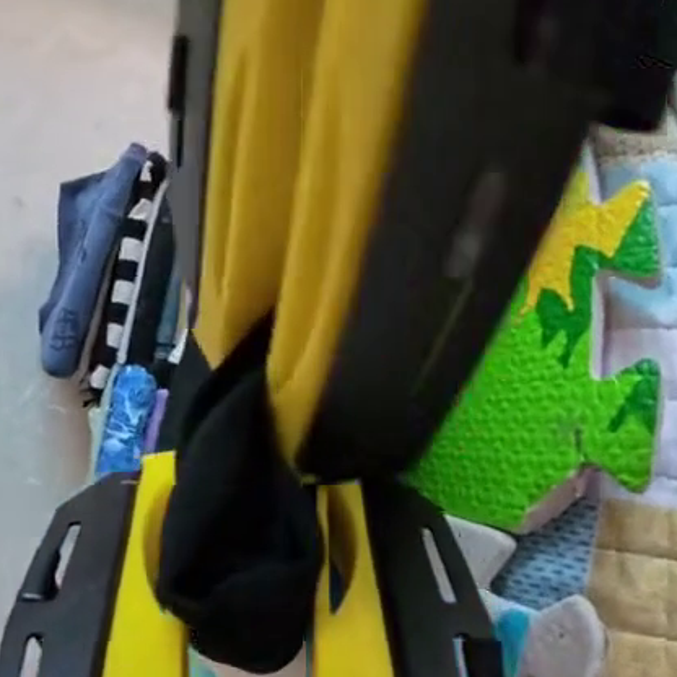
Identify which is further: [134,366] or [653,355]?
[134,366]

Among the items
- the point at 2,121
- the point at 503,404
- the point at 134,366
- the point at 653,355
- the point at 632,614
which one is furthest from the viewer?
the point at 2,121

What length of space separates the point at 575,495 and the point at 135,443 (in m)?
0.577

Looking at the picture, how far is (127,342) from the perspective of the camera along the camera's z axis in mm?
634

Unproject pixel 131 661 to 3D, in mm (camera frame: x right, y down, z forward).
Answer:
(-32, 50, 54)

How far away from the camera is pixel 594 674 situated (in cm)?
11.8

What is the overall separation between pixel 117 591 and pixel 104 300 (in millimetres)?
664

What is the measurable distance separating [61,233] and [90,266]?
234 millimetres

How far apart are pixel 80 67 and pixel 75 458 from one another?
40.33 inches

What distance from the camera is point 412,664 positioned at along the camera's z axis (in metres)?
0.062

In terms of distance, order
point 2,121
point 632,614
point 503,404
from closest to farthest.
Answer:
point 632,614 < point 503,404 < point 2,121

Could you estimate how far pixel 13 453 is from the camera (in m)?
0.762

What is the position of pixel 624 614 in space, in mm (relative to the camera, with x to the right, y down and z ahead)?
(103, 85, 123)

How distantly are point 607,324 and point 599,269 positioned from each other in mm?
23

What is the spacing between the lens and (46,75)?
0.958 meters

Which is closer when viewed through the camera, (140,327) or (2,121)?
(140,327)

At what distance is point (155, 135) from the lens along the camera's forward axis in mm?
1102

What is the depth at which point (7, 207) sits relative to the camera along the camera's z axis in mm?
850

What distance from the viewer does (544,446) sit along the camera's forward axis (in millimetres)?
165

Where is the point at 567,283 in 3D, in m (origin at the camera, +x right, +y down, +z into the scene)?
(0.095, -0.026, 0.184)

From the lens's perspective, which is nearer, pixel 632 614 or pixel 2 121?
pixel 632 614

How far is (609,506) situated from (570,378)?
5.0cm

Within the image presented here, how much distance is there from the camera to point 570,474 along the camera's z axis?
152 mm
